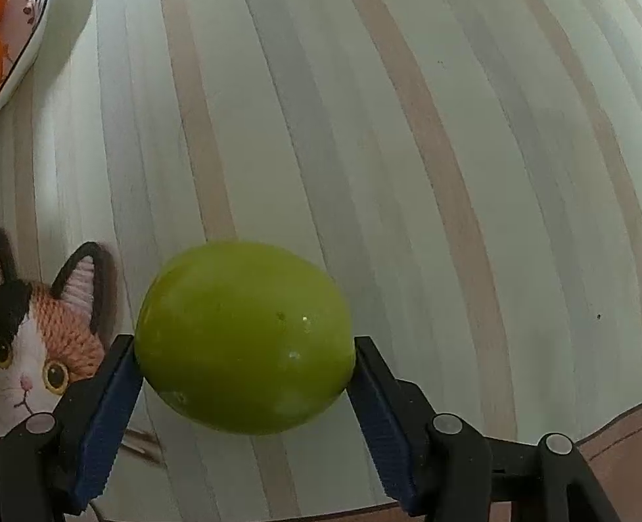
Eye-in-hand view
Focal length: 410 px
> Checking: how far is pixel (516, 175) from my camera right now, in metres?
About 0.141m.
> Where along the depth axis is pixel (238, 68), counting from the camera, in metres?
About 0.151m.
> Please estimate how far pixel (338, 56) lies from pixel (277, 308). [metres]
About 0.111m.
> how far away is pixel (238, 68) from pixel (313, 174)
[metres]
About 0.056m.
